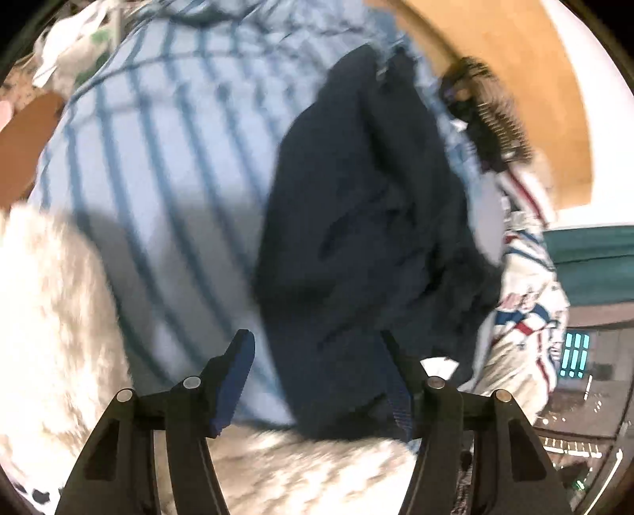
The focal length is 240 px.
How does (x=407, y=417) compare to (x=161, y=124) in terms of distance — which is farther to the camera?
(x=161, y=124)

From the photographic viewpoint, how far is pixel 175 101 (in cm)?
16.7

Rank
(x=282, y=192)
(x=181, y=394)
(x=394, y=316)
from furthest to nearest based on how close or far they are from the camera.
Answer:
(x=394, y=316)
(x=282, y=192)
(x=181, y=394)

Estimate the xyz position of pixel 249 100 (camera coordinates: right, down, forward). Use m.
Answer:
(-0.070, -0.182, 0.208)

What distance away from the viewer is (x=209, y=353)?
190 mm

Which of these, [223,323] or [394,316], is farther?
[394,316]

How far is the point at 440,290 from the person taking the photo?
0.339 meters

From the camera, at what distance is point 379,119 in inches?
10.83

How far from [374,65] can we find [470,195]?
0.388 metres

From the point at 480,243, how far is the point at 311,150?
19.50 inches

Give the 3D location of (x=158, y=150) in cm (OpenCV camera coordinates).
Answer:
(-13.8, -10.6, 16.3)

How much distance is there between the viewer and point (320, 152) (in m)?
0.251

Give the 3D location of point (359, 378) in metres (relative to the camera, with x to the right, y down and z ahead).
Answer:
(0.052, 0.125, 0.263)

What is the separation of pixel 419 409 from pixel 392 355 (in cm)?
3.2

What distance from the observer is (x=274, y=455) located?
17.7cm

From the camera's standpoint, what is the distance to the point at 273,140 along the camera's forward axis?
0.222m

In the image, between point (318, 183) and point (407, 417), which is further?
point (318, 183)

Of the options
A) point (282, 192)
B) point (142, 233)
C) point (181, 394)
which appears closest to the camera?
point (181, 394)

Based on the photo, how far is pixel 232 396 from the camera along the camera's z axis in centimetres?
7.9

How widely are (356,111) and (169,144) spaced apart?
0.238m

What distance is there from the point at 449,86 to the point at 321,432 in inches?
29.21

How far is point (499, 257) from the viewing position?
1.954 feet

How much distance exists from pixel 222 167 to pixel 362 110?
8.19 inches
